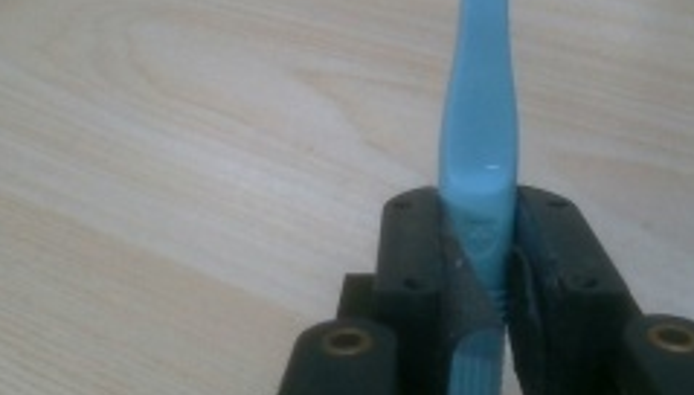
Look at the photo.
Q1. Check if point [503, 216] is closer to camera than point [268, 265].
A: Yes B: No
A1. A

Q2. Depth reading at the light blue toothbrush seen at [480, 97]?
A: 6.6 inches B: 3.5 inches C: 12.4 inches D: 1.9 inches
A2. B

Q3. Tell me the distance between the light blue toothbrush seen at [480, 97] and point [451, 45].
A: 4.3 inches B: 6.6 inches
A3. A

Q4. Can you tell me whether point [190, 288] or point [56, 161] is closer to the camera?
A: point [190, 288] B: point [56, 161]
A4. A

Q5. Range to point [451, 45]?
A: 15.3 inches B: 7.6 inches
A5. B

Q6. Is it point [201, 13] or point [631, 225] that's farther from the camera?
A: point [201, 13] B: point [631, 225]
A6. A

